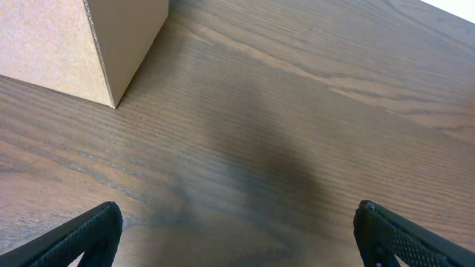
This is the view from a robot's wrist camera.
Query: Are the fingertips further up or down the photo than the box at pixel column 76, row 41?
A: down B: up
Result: A
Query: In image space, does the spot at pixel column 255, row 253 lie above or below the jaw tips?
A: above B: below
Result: B
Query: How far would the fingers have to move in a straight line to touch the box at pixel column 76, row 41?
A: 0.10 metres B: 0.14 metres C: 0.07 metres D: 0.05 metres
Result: B
